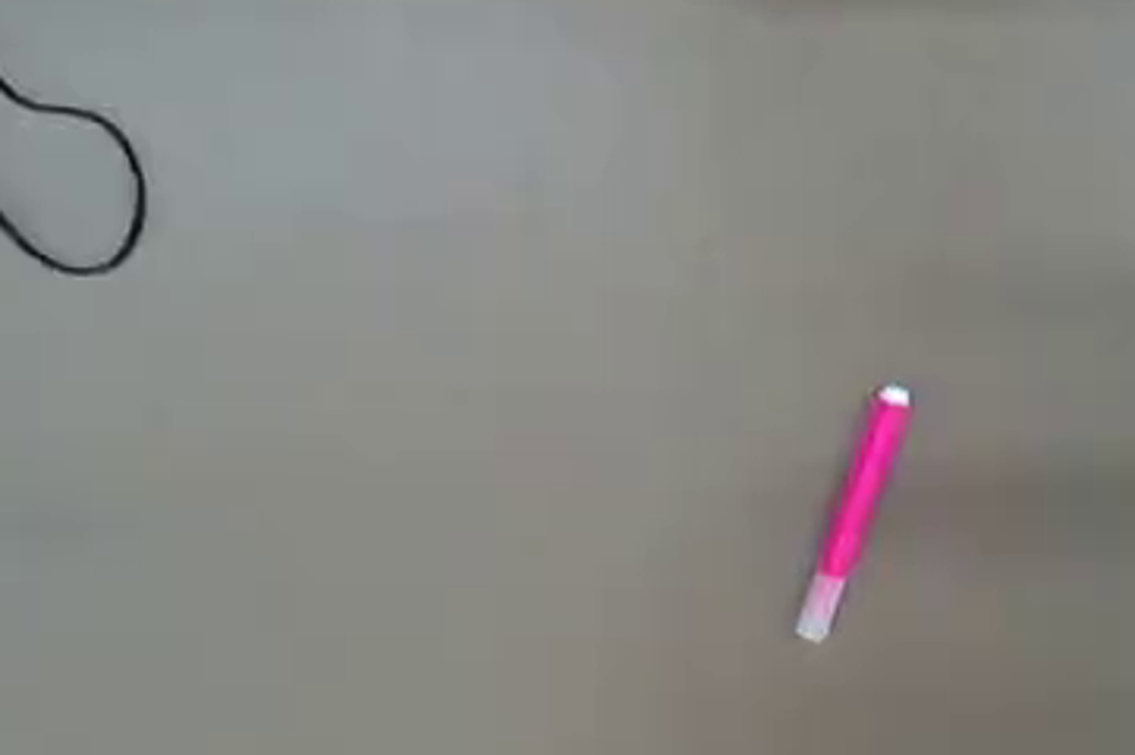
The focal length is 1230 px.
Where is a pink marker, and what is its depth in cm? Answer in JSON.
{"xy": [885, 432], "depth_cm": 58.7}
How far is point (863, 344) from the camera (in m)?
0.589
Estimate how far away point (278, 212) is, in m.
0.574
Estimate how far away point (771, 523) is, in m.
0.606
